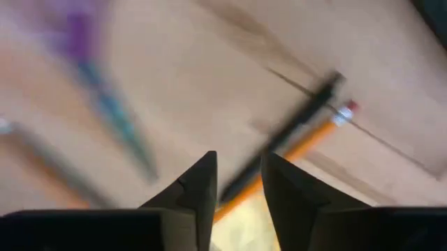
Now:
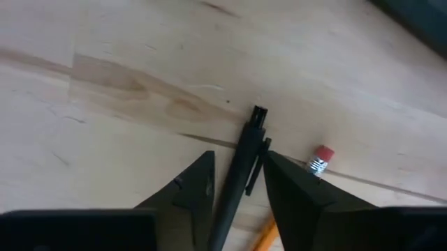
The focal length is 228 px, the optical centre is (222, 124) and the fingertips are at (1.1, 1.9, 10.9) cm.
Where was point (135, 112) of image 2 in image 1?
[238, 42]
